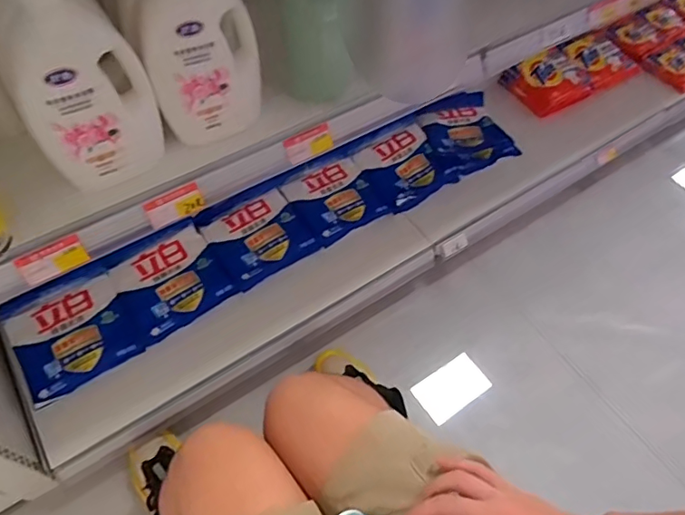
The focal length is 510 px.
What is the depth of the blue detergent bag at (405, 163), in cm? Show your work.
Edge pixels: (378, 129), (424, 200)
Real size ≈ 21.4 cm
Apparent size = √((424 − 378)² + (200 − 129)²) = 85 px
Depth = focal length × real size ÷ apparent size = 510 × 21.4 ÷ 85 = 128.4 cm
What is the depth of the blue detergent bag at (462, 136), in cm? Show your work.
Edge pixels: (446, 96), (483, 169)
Real size ≈ 21.6 cm
Apparent size = √((483 − 446)² + (169 − 96)²) = 82 px
Depth = focal length × real size ÷ apparent size = 510 × 21.6 ÷ 82 = 134.3 cm
